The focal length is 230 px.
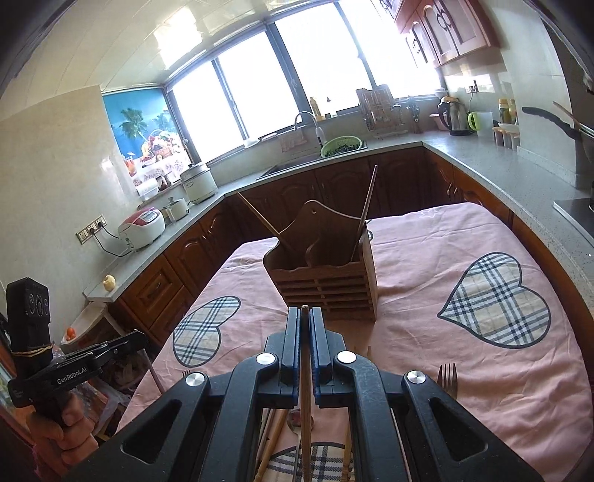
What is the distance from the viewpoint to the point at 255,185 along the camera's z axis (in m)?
1.531

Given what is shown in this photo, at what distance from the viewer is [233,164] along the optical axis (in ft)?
6.910

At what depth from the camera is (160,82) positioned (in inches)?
64.39

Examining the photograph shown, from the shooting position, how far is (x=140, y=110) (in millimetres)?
1492

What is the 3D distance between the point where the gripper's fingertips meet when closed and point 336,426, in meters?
0.197

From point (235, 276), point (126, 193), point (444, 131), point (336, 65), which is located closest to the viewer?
point (235, 276)

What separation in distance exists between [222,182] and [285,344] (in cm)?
245.1

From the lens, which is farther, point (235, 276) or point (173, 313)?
point (173, 313)

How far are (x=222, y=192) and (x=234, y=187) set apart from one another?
0.121 m

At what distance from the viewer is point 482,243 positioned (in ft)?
1.187

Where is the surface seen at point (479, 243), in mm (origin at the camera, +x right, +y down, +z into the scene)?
(366, -23, 366)

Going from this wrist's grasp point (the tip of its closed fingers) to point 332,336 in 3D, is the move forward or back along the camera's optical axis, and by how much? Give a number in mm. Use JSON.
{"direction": "back", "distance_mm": 38}

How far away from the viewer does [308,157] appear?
1.740m

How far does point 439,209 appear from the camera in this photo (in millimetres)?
532

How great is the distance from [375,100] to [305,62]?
803 millimetres

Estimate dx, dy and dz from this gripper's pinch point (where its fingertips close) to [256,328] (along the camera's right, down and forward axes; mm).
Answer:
(-86, 103, 282)

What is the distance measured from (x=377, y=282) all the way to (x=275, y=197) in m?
1.281

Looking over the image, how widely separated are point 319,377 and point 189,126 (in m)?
2.809

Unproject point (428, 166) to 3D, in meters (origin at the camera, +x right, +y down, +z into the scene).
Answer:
(0.750, -0.517, 1.124)

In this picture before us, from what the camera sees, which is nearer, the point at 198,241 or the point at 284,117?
the point at 198,241

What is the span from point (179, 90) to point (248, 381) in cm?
292.4

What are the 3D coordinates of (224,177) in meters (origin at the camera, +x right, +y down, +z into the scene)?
(-0.814, -0.813, 2.208)

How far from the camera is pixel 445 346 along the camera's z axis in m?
0.248

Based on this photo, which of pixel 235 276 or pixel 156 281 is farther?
pixel 156 281

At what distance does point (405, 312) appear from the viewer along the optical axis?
0.326 m

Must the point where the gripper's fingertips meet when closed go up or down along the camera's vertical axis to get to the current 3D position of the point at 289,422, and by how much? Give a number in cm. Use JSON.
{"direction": "down", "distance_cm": 17.6}

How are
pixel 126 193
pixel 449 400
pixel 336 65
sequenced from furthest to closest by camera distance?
1. pixel 336 65
2. pixel 126 193
3. pixel 449 400
